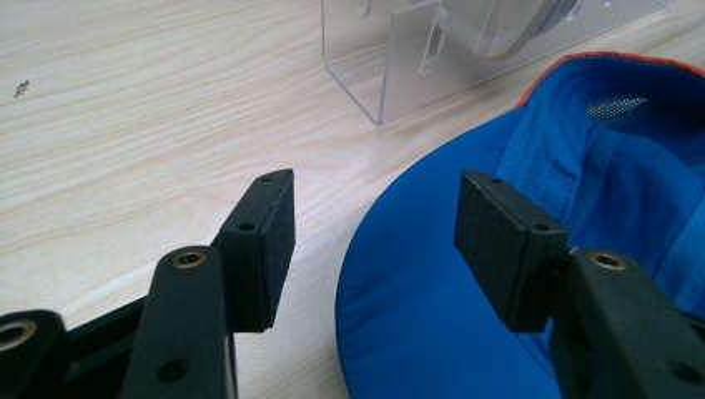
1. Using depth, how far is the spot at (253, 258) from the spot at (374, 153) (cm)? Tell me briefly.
roughly 13.2 cm
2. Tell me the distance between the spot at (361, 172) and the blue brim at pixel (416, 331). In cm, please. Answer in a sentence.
It comes to 8.7 cm.
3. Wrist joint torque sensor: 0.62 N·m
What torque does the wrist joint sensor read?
0.62 N·m
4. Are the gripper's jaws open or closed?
The gripper's jaws are open.
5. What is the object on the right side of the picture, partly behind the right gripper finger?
a blue hat
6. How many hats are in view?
one
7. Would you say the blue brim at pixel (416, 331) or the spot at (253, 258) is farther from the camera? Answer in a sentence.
The blue brim at pixel (416, 331) is more distant.
